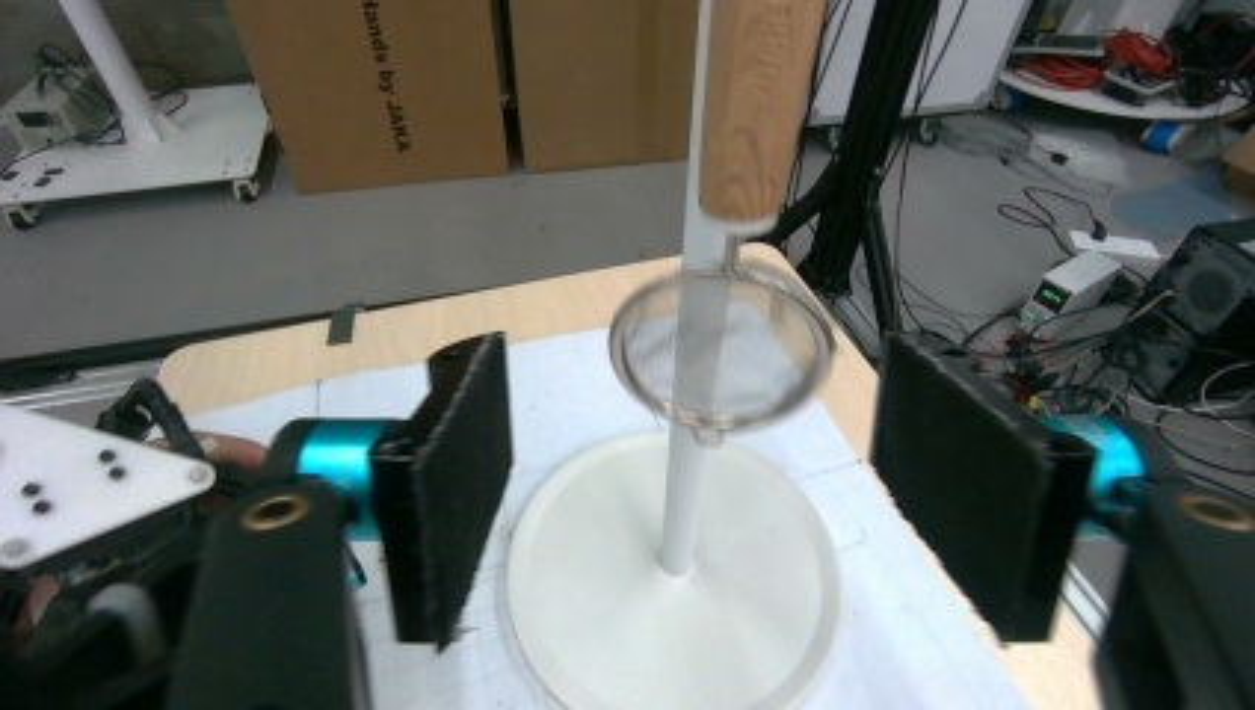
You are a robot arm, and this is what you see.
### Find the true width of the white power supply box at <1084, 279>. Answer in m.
roughly 0.107 m

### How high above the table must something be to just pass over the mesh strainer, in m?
roughly 0.274 m

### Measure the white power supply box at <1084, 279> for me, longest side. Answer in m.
roughly 0.250 m

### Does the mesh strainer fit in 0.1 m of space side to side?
yes

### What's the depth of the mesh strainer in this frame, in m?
roughly 0.189 m

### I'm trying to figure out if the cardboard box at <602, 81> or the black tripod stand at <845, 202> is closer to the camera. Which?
the black tripod stand

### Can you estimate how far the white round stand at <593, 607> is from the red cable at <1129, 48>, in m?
roughly 2.735 m

